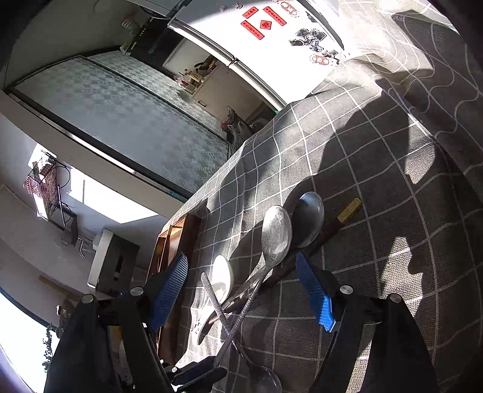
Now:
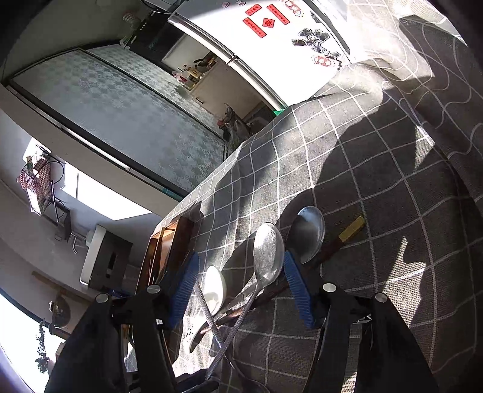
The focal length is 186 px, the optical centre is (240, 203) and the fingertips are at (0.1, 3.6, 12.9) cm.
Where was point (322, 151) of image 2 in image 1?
[319, 143]
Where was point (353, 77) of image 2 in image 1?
[347, 73]
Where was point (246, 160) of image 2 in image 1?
[249, 156]
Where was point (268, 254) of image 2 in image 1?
[276, 236]
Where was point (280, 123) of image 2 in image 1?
[280, 120]
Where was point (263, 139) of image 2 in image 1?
[264, 136]
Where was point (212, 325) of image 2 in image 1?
[220, 313]
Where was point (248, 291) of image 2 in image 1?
[254, 278]
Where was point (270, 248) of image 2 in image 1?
[278, 230]
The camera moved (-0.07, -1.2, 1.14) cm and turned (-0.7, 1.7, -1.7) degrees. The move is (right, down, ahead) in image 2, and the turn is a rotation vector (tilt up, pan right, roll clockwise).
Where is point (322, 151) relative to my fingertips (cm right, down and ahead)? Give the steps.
In image 1: (319, 143)
Lens distortion: too large to triangulate
Estimated depth: about 17.4 cm
Right of the camera: about 8.4 cm
Down from the camera: about -5.4 cm
From the fingertips = (right, down, depth) - fingertips = (8.4, -5.4, 17.4) - (0.1, 3.6, 12.9) = (8.3, -9.0, 4.5) cm
Is that point where the fingertips would close? no
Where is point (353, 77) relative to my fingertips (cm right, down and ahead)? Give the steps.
In image 1: (347, 73)
Lens distortion: too large to triangulate
Estimated depth: about 16.6 cm
Right of the camera: about 14.8 cm
Down from the camera: about -16.5 cm
From the fingertips = (right, down, depth) - fingertips = (14.8, -16.5, 16.6) - (0.1, 3.6, 12.9) = (14.7, -20.1, 3.7) cm
Is that point where the fingertips would close? no
